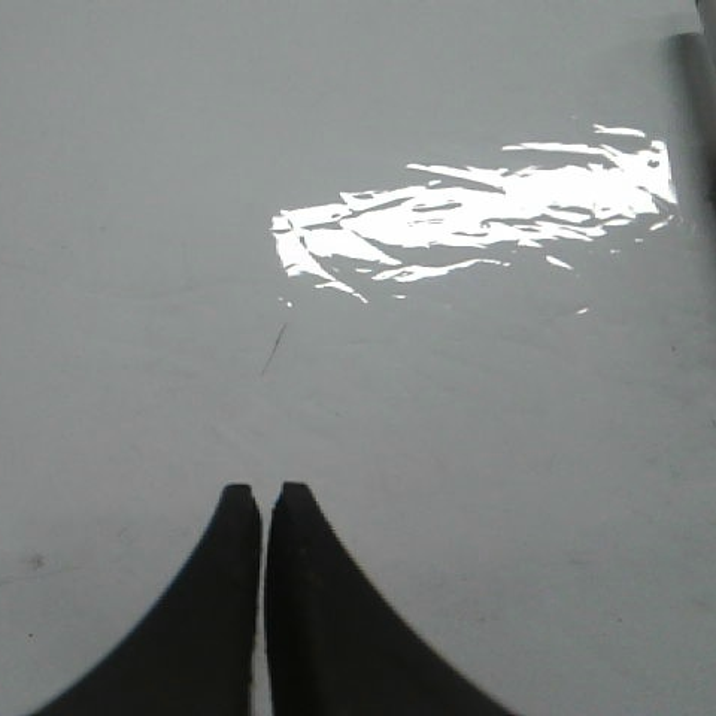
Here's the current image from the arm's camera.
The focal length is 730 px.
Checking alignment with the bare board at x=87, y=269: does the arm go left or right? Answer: That's left.
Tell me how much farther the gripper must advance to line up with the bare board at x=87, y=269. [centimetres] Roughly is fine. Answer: About 12 cm, forward only.
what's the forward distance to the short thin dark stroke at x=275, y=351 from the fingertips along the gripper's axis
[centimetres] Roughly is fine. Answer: Around 10 cm forward.
